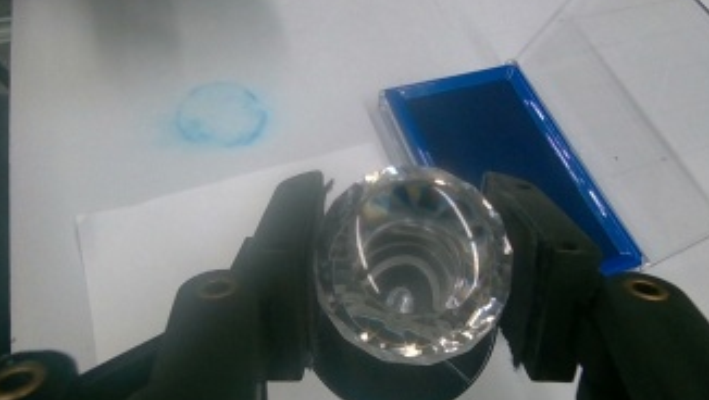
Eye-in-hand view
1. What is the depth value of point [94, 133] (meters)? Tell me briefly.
0.248m from the camera.
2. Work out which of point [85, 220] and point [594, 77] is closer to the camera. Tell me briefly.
It's point [85, 220].
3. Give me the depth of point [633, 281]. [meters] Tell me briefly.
Its depth is about 0.070m.
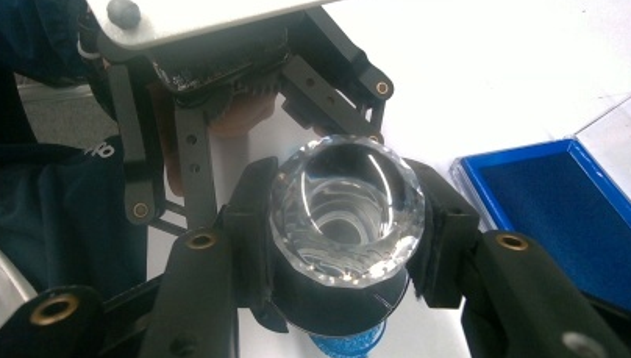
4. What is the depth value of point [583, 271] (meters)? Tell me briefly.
0.180m from the camera.
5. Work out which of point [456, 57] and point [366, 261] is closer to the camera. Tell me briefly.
It's point [366, 261].
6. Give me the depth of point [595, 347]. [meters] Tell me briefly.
Its depth is about 0.047m.
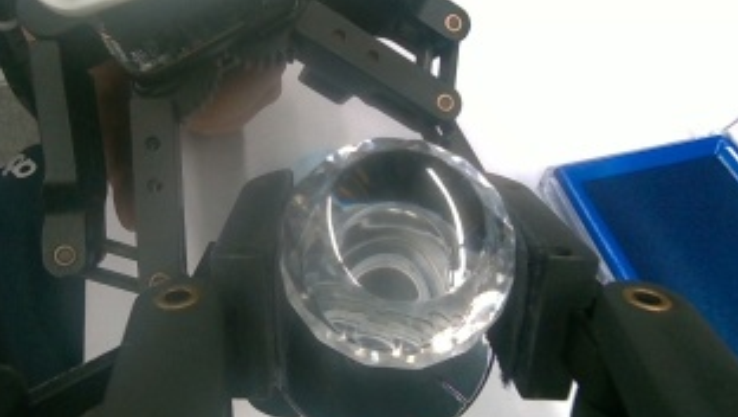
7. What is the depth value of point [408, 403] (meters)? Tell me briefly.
0.086m from the camera.
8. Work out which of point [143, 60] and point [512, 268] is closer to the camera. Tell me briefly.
It's point [512, 268].
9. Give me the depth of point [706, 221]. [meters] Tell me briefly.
Its depth is about 0.211m.
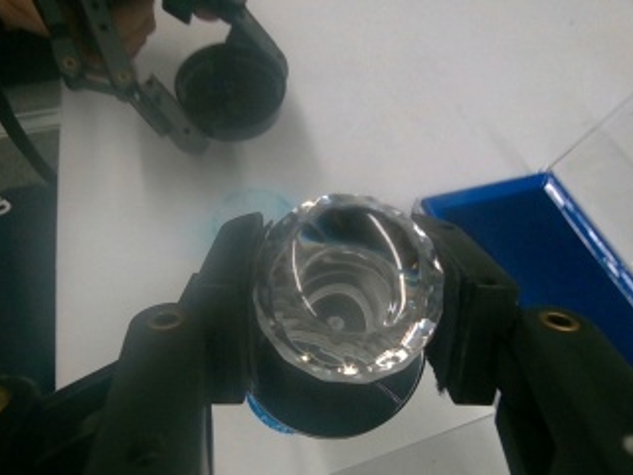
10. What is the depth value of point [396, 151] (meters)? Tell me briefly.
0.275m from the camera.
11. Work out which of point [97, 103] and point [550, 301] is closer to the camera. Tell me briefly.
It's point [550, 301].
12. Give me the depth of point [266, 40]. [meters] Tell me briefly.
Its depth is about 0.220m.
